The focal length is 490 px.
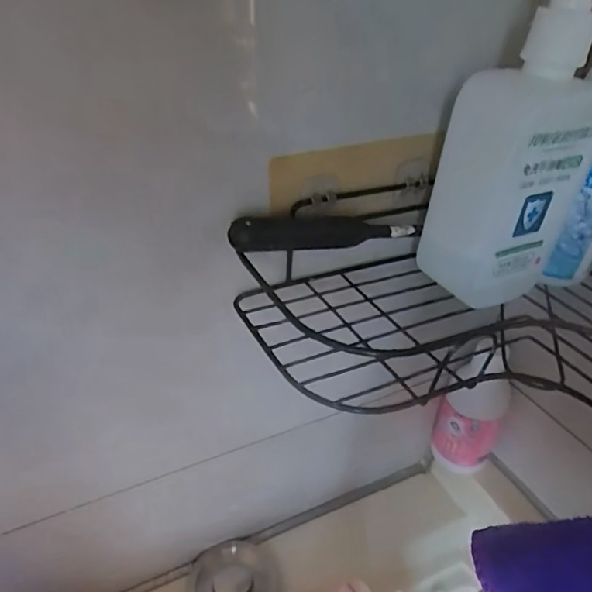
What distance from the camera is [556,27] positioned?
270mm

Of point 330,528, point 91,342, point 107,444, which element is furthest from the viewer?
point 330,528

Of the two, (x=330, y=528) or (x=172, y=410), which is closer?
(x=172, y=410)

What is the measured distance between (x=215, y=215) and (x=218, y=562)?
0.347 meters

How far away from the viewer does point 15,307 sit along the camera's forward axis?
0.264 m

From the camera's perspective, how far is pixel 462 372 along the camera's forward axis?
0.491m

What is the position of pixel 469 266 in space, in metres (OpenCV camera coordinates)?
(0.112, -0.017, 0.318)

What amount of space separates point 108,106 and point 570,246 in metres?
0.300

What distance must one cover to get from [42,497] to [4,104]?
260 mm

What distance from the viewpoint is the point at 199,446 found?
38.2 cm

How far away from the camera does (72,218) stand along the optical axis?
0.248 m

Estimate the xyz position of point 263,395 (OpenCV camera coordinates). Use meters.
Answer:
(-0.026, 0.082, 0.385)

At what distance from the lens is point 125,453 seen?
350 mm

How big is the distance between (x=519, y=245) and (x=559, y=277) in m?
0.066

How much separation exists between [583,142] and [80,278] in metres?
0.296

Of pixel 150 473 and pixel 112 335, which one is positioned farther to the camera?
pixel 150 473

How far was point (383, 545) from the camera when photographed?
489 mm

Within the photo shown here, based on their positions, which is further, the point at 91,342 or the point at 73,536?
the point at 73,536

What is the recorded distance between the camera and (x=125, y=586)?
430 mm

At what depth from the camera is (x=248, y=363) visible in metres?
0.352

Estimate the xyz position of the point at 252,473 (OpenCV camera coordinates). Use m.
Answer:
(-0.041, 0.165, 0.434)

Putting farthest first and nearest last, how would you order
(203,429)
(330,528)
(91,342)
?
(330,528)
(203,429)
(91,342)

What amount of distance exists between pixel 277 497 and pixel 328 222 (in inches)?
11.85
